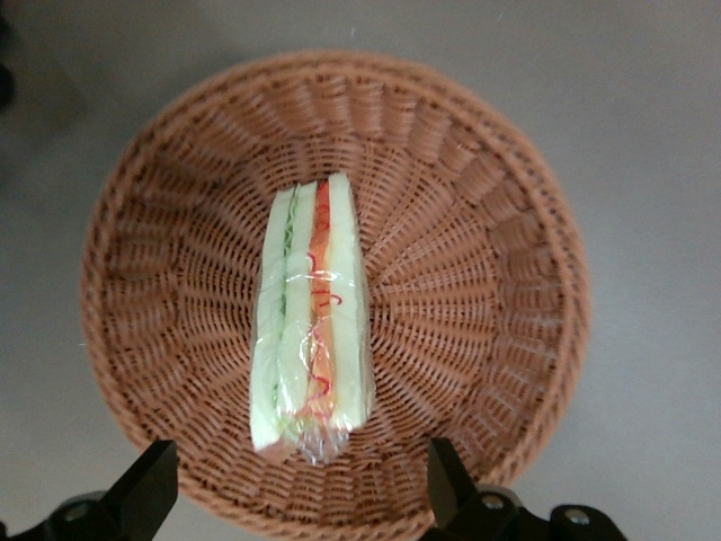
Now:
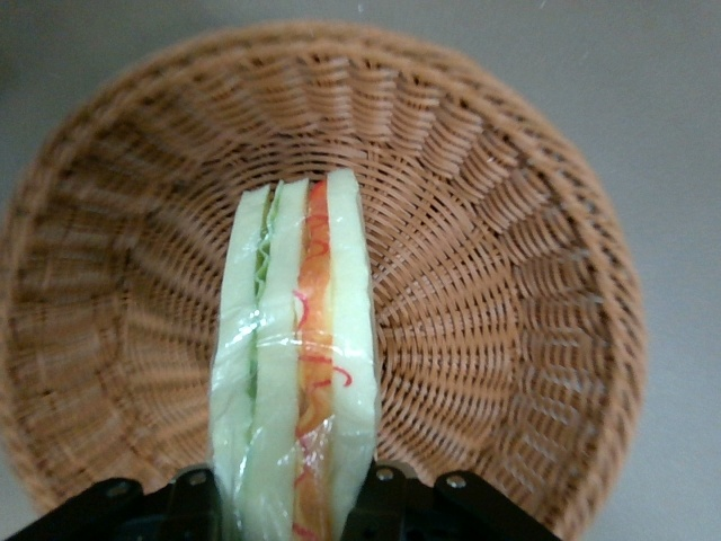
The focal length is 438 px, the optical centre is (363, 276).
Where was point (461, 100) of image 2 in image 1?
[432, 103]
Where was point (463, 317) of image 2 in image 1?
[449, 274]
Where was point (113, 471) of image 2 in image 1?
[180, 411]
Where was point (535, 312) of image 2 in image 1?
[507, 267]
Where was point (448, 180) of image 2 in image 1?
[431, 165]
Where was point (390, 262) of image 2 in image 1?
[387, 232]
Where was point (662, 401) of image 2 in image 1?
[618, 335]
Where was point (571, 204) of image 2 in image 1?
[522, 177]
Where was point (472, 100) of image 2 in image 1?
[440, 102]
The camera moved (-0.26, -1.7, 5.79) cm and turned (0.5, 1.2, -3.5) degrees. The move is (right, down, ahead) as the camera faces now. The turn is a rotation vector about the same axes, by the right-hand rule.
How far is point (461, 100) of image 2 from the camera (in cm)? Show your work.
Match in image 1: (432, 103)
Lens distortion: small
Without the rotation = (432, 103) rotated by (-0.5, -1.2, 3.5) degrees = (433, 112)
Disparity in x = 433 - 461 = -28 px
Pixels from centre = 433 - 363 = 70 px
Depth = (focal length * move right - pixels from centre * move ahead) / disparity = (438 * (-0.26) - 70 * 5.79) / (-28) = (-113.88 - 405.3) / (-28) = -519.18 / (-28) = 18.5 cm
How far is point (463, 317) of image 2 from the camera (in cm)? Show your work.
Match in image 1: (449, 274)
Lens distortion: small
Without the rotation = (449, 274) rotated by (-0.5, -1.2, 3.5) degrees = (439, 283)
Disparity in y = 283 - 317 = -34 px
Pixels from centre = 283 - 276 = 7 px
Depth = (focal length * move down - pixels from centre * move ahead) / disparity = (438 * (-1.7) - 7 * 5.79) / (-34) = (-744.6 - 40.53) / (-34) = -785.13 / (-34) = 23.1 cm
